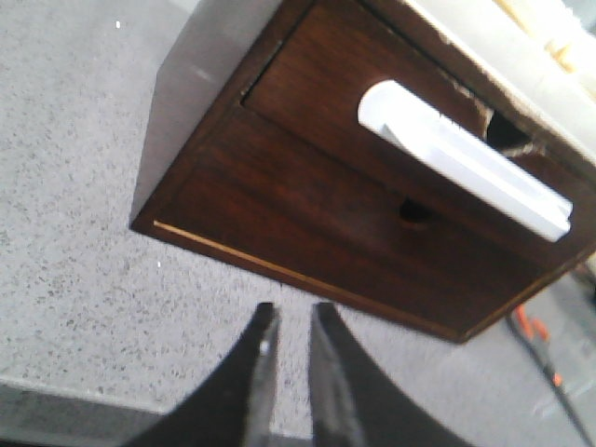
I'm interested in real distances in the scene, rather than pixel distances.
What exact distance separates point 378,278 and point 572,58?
8.18 inches

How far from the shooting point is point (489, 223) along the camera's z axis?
0.35 metres

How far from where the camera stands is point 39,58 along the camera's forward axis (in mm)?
384

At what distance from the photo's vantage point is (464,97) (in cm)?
28.2

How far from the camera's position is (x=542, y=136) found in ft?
1.01

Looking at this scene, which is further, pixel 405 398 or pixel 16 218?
pixel 16 218

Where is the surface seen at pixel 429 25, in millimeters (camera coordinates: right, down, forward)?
(71, -97, 250)

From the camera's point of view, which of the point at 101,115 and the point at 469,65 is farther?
the point at 101,115

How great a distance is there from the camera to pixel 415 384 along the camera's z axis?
14.46 inches

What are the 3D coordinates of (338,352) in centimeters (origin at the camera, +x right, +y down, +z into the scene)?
(0.8, 2.9, 9.1)

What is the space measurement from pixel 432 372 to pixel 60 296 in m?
0.30

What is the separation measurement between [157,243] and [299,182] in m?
0.11

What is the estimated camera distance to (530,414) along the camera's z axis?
43.8cm

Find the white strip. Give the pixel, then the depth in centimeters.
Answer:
(466, 159), 29.2 centimeters

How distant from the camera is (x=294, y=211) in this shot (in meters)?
0.32

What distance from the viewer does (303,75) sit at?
10.19 inches

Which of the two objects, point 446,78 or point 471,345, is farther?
point 471,345

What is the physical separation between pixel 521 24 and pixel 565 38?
3.5 cm
